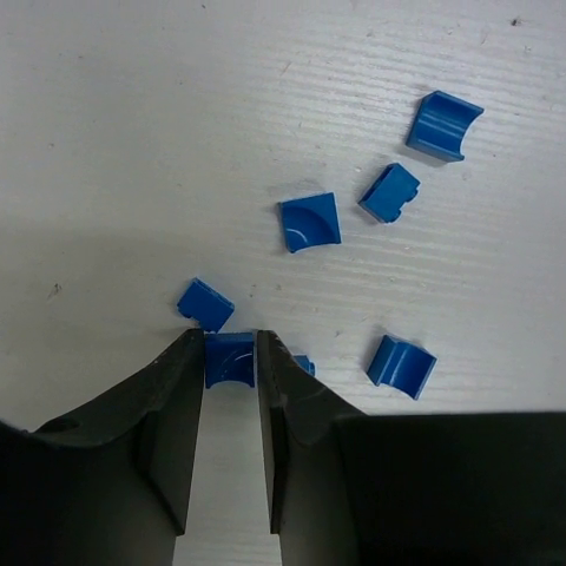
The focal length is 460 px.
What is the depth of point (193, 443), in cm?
13.1
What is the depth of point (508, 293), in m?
0.154
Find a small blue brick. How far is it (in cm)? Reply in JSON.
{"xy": [230, 354], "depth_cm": 14.7}
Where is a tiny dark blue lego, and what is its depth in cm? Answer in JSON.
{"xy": [445, 117], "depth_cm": 13.7}
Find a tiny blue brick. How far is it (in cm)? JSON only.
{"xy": [203, 305], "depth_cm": 14.4}
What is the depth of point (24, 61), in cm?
13.2
